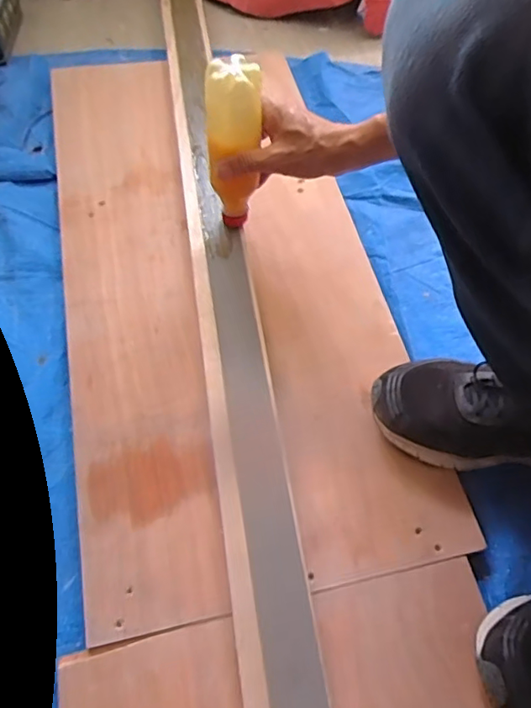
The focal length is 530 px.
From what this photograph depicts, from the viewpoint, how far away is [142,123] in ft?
2.345

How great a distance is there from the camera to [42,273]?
60.4 cm

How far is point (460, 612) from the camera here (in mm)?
446

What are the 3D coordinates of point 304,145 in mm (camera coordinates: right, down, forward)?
(36, -194, 496)

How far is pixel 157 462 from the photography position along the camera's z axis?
489 millimetres

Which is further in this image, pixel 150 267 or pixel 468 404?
pixel 150 267

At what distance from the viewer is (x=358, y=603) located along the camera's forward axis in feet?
1.454

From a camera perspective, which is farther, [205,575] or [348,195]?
[348,195]

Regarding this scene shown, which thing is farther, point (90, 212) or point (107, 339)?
point (90, 212)

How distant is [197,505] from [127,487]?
2.54 inches

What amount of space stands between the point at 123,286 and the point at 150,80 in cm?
37.6

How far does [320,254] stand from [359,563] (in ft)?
1.122

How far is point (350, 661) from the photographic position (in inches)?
16.57

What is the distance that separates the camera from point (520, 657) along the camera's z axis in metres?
0.391

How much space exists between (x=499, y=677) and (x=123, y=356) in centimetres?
41.7

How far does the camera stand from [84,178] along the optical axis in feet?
2.152

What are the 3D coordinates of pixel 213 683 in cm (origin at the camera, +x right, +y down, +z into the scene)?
(-3.9, 25.0, 40.7)

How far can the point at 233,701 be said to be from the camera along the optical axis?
15.76 inches

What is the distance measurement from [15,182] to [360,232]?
43.9 cm

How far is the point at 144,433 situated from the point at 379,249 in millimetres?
354

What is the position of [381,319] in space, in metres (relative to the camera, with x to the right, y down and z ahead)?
(0.127, -0.038, 0.587)

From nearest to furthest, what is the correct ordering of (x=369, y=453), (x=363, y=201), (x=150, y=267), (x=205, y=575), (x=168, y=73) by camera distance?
(x=205, y=575) < (x=369, y=453) < (x=150, y=267) < (x=363, y=201) < (x=168, y=73)

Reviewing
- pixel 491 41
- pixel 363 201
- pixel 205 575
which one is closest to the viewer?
pixel 491 41
